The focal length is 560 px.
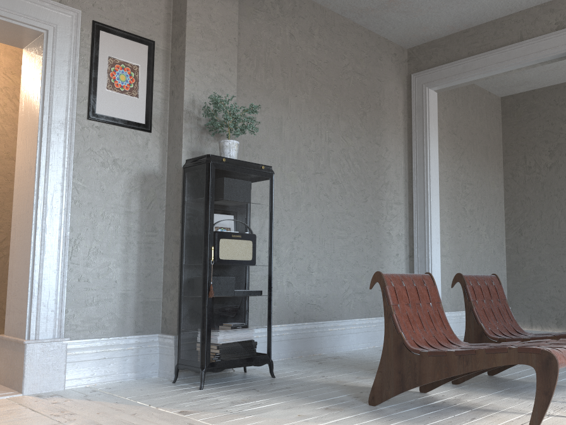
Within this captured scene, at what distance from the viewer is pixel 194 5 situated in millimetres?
4147

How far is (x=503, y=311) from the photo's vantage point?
3.71 meters

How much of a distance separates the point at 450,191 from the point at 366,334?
2.33 m

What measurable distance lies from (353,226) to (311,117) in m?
1.14

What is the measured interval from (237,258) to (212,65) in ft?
4.94

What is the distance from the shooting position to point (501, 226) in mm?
7653

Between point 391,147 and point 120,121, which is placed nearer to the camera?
point 120,121

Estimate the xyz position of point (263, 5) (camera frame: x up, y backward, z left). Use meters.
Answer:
(1.80, -4.89, 0.16)

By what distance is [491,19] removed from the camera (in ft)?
18.3

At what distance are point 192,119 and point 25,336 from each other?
1769mm

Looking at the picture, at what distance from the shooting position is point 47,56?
141 inches

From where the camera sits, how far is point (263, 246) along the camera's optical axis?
12.7 feet

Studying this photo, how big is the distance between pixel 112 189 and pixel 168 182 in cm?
41

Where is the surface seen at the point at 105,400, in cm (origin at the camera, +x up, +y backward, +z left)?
(-104, -316, 98)

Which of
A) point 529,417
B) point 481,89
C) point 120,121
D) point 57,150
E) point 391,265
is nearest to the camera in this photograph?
point 529,417

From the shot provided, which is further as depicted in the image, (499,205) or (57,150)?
(499,205)

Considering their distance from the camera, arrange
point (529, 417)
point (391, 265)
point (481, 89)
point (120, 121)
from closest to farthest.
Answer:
point (529, 417) < point (120, 121) < point (391, 265) < point (481, 89)

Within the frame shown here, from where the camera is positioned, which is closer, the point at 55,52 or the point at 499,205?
the point at 55,52

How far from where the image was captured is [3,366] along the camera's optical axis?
140 inches

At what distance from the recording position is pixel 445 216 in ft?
21.8

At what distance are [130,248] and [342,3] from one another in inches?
124

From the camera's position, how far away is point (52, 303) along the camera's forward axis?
3484mm

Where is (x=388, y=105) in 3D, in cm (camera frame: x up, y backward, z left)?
(116, -603, -114)
